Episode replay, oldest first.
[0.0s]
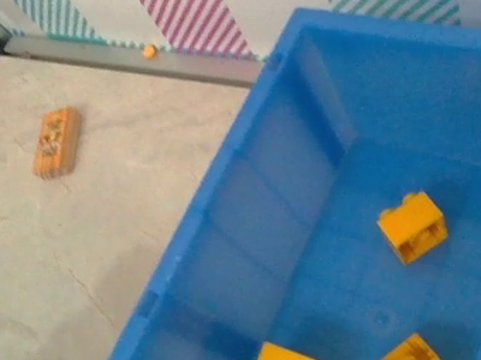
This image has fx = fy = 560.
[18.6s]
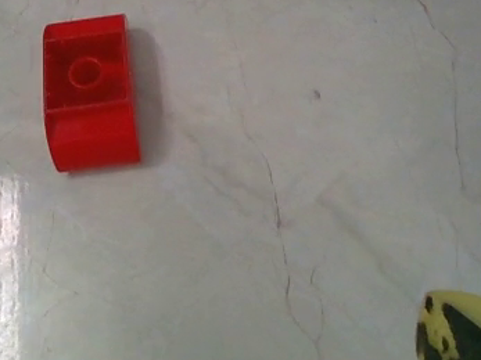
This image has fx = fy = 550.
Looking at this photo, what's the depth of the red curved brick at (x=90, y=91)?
roughly 7.9 in
